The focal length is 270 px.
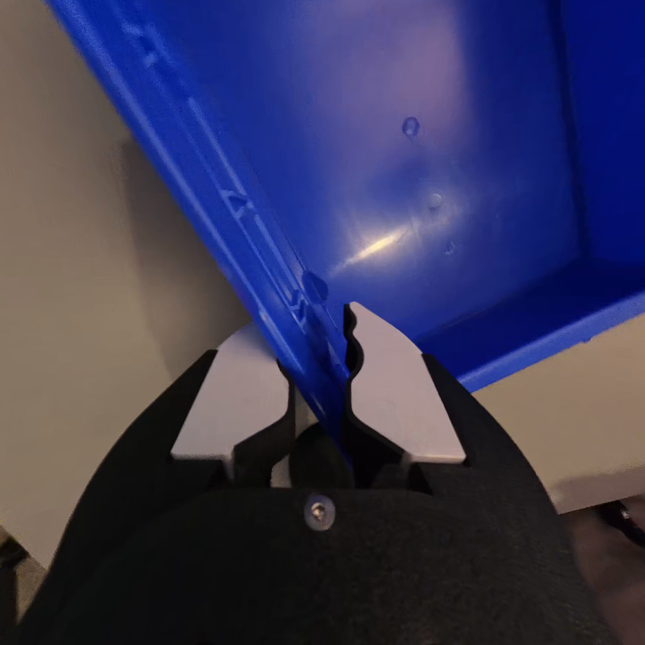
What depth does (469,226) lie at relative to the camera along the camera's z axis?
175 millimetres

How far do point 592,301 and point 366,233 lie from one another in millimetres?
137

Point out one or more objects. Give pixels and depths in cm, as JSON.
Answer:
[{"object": "blue plastic bin", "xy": [401, 157], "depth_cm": 15.7}]

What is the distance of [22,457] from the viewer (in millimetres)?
208

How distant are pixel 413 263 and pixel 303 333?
10.8cm

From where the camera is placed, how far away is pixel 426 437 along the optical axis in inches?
2.65

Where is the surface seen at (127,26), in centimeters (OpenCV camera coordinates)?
(-5.4, -8.1, 7.4)

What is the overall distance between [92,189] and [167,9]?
0.094 m

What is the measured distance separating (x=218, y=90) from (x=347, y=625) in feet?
0.632

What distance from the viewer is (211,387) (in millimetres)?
79

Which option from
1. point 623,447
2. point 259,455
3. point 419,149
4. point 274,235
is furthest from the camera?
point 623,447

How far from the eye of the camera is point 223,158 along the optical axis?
0.362ft

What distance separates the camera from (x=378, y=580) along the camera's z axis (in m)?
0.042

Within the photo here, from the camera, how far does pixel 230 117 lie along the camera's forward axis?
139 mm

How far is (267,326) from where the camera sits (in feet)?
0.277

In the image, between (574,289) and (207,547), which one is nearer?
(207,547)

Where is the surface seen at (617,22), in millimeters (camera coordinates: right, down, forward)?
(141, -143, 129)

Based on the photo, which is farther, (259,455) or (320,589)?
(259,455)
